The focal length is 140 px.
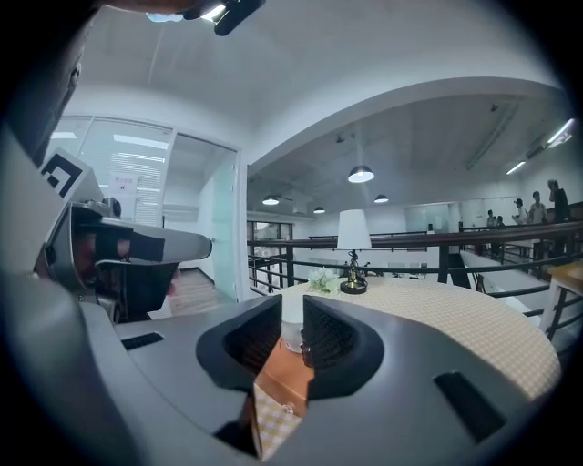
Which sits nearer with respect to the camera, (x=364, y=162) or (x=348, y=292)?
(x=348, y=292)

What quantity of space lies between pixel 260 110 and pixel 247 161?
3.416 ft

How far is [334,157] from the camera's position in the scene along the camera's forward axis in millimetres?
3320

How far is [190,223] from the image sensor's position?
3683mm

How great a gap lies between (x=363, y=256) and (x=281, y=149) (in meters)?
5.00

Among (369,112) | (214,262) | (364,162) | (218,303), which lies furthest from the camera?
(364,162)

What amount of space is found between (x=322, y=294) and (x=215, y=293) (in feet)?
7.92

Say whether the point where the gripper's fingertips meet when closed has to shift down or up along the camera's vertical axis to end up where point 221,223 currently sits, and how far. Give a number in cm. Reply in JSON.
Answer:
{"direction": "up", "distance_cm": 16.7}

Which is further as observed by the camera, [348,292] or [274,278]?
[274,278]

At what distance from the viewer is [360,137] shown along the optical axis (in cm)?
256.2

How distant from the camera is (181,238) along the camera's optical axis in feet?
0.34

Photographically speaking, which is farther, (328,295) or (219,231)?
(219,231)

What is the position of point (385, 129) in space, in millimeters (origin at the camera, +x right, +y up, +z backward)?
(2035, 2179, -2220)

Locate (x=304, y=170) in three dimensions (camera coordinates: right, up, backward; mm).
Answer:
(411, 1832, -3982)

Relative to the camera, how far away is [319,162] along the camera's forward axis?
3.56 meters

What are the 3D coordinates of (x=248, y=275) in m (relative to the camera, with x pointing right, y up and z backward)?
(-0.587, -0.611, -1.791)

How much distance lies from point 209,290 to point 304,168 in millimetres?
3949

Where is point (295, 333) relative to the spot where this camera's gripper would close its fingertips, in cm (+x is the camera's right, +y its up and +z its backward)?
(1.4, -10.4, -7.5)

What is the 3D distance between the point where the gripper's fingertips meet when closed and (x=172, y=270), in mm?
120

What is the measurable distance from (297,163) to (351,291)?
3744 millimetres

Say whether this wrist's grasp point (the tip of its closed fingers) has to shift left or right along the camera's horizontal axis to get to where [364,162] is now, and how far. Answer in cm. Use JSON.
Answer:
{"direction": "right", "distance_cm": 211.6}

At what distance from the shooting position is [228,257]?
185.3cm

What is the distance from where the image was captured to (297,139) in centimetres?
138.2

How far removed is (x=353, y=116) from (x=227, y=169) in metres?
1.83

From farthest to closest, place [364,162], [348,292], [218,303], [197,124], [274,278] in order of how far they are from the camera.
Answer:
[274,278] > [364,162] > [218,303] > [197,124] > [348,292]

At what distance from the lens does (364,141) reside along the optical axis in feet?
8.70

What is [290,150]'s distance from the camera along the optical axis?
62.32 inches
